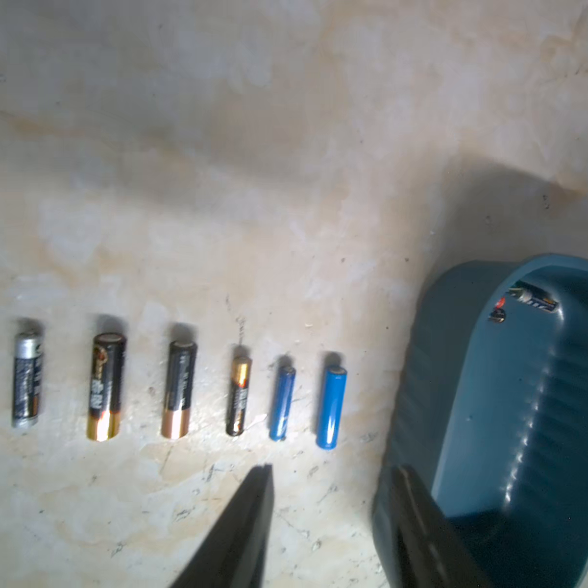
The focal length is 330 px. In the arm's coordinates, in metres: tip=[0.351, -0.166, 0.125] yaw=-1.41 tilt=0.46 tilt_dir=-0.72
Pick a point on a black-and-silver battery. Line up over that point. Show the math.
Black-and-silver battery: at (26, 378)
Spot straight below the gripper: (275, 351)
Gap right in the picture ≈ -0.116 m
Gap up in the picture ≈ 0.005 m (as if seen from straight overhead; perspective puts the point's pixel below the landing spot)
Picture right, in the arm's axes = (cos(yaw), sin(yaw)) = (cos(-1.41), sin(-1.41)) = (0.160, -0.987)
Picture up, in the arm's axes = (-sin(yaw), cos(yaw)) = (0.987, 0.160)
Move = gap right × picture right + gap up × picture up = -0.116 × (0.160, -0.987) + 0.005 × (0.987, 0.160) = (-0.014, 0.115) m
New position = tip + move = (0.351, -0.166) + (-0.014, 0.115) = (0.337, -0.051) m
Length of the move = √((-0.014)² + 0.115²) = 0.116 m
Already lined up (within 0.02 m)? 0.116 ≥ 0.02, so no
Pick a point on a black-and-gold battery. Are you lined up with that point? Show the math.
Black-and-gold battery: at (108, 358)
Spot straight below the gripper: (275, 351)
Gap right in the picture ≈ -0.081 m
Gap up in the picture ≈ 0.011 m (as if seen from straight overhead; perspective puts the point's pixel below the landing spot)
Picture right, in the arm's axes = (cos(yaw), sin(yaw)) = (cos(-1.41), sin(-1.41)) = (0.160, -0.987)
Picture up, in the arm's axes = (-sin(yaw), cos(yaw)) = (0.987, 0.160)
Move = gap right × picture right + gap up × picture up = -0.081 × (0.160, -0.987) + 0.011 × (0.987, 0.160) = (-0.002, 0.082) m
New position = tip + move = (0.351, -0.166) + (-0.002, 0.082) = (0.349, -0.084) m
Length of the move = √((-0.002)² + 0.082²) = 0.082 m
Lined up (within 0.02 m)? 0.082 ≥ 0.02, so no
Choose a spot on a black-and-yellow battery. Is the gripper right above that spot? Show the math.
Black-and-yellow battery: at (242, 362)
Spot straight below the gripper: (275, 351)
Gap right in the picture ≈ -0.019 m
Gap up in the picture ≈ -0.001 m
Picture right, in the arm's axes = (cos(yaw), sin(yaw)) = (cos(-1.41), sin(-1.41)) = (0.160, -0.987)
Picture up, in the arm's axes = (-sin(yaw), cos(yaw)) = (0.987, 0.160)
Move = gap right × picture right + gap up × picture up = -0.019 × (0.160, -0.987) + (-0.001) × (0.987, 0.160) = (-0.004, 0.019) m
New position = tip + move = (0.351, -0.166) + (-0.004, 0.019) = (0.347, -0.147) m
Length of the move = √((-0.004)² + 0.019²) = 0.019 m
Lined up (within 0.02 m)? 0.019 < 0.02, so yes
